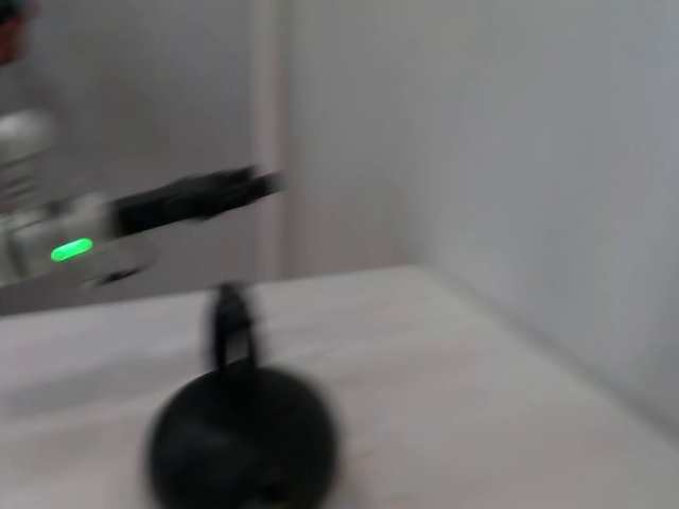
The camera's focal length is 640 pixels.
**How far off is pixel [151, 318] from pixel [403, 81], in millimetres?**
445 mm

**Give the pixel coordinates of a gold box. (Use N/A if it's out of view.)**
N/A

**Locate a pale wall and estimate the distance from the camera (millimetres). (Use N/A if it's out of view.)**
[508, 160], 663 mm

